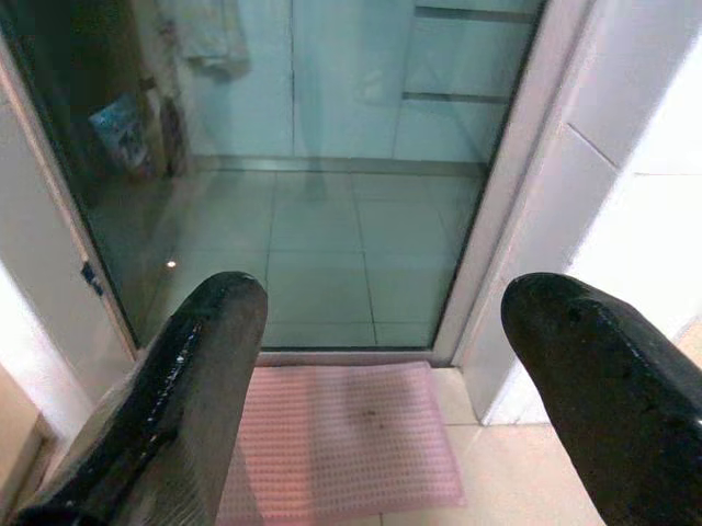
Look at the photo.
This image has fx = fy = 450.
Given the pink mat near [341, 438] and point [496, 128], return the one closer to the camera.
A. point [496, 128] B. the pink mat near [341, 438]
A

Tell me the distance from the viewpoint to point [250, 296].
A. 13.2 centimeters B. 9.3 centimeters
B

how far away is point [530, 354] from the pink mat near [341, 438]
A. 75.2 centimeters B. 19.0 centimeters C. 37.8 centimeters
A

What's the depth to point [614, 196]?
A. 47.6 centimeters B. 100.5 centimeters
A

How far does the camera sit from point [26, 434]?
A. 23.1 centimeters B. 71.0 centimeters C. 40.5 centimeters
B

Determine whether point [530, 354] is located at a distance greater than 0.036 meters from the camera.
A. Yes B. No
A

